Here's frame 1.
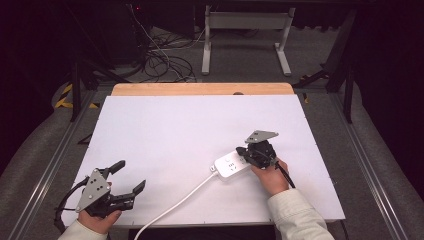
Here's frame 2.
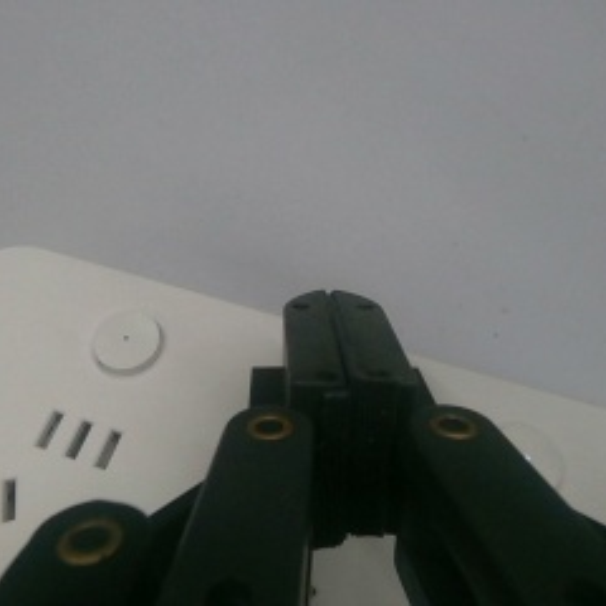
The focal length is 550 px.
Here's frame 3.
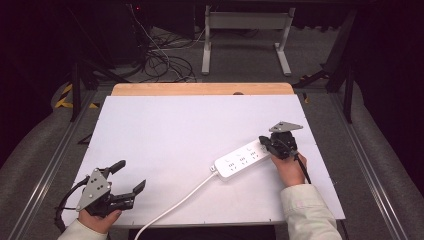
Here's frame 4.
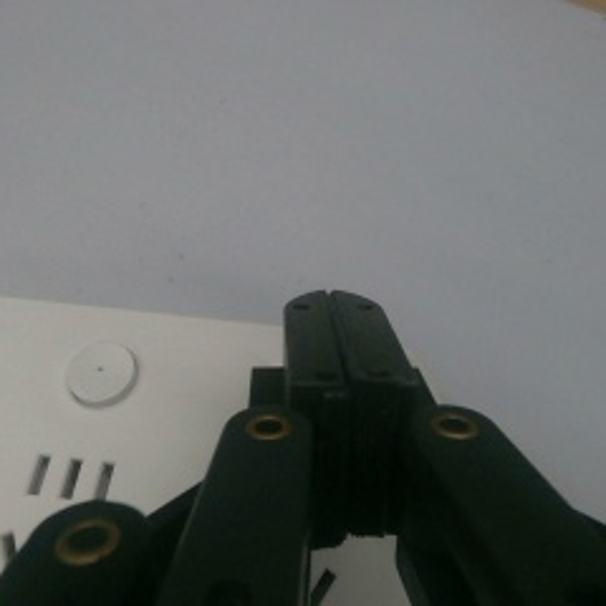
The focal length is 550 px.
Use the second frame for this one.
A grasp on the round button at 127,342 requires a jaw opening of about 1.4 centimetres.
